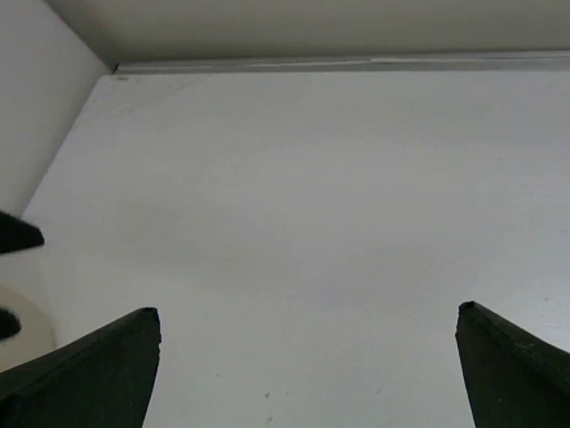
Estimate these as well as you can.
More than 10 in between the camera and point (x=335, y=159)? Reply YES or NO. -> YES
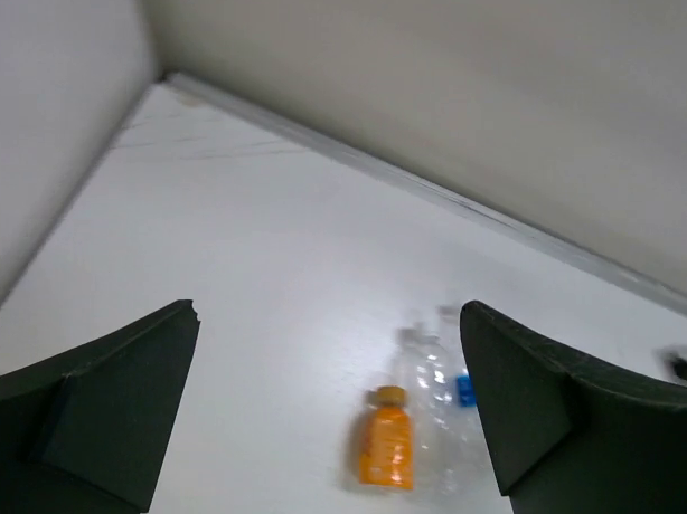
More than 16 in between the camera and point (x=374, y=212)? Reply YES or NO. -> YES
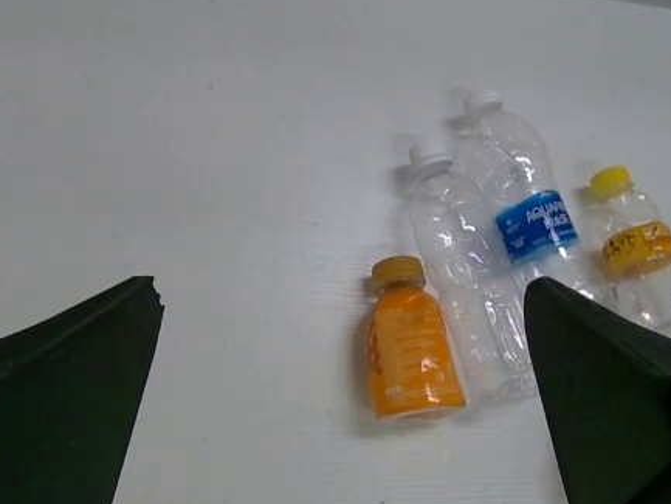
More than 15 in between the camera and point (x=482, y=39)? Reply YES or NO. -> YES
